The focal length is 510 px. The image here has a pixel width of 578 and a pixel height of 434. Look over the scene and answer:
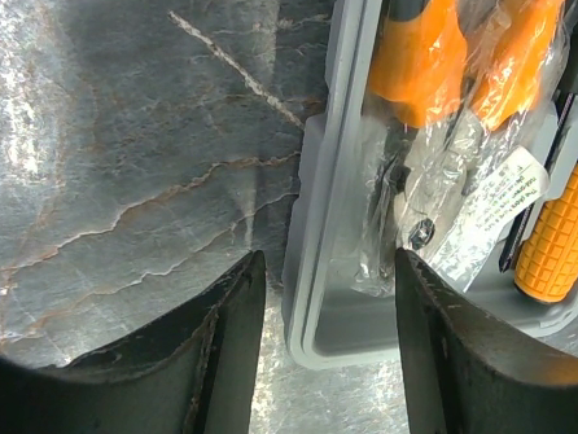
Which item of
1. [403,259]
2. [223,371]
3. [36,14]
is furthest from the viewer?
[403,259]

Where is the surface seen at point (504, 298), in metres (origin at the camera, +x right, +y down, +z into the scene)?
(0.082, 0.031, 0.187)

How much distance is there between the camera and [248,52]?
0.425 feet

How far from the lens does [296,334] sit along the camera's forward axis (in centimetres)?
15.2

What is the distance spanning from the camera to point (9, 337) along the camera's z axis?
0.502ft

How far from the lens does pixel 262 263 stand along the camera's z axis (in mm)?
142

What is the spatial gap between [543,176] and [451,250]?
3.5 centimetres

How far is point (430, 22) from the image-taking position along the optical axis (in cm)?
11.0

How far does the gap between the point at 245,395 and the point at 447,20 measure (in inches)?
3.80

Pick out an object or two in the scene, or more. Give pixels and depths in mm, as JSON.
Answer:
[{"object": "screwdriver", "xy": [568, 227], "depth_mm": 162}]

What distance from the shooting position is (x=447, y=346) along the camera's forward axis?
0.08 metres

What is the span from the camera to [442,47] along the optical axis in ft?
0.37

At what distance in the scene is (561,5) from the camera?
119mm

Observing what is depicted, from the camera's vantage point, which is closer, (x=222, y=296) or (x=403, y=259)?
(x=222, y=296)

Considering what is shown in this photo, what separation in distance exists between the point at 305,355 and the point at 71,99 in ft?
0.32

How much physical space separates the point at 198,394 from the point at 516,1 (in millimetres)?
108

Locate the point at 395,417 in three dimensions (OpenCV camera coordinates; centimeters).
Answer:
(4.9, 9.1, 22.9)
